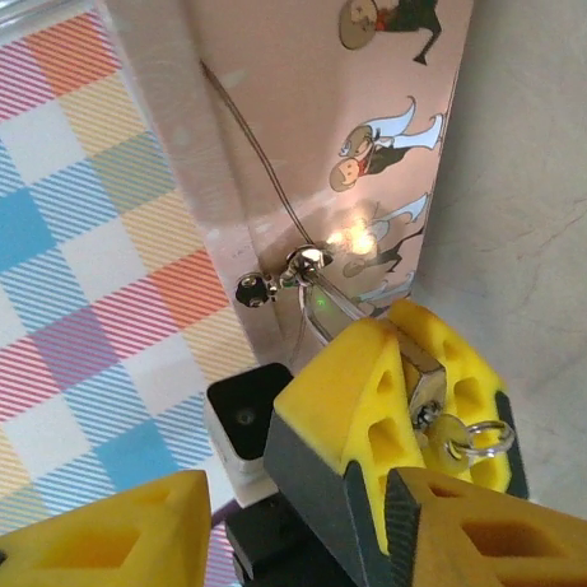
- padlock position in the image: 425,369
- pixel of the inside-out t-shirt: not in this picture
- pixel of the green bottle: no green bottle visible
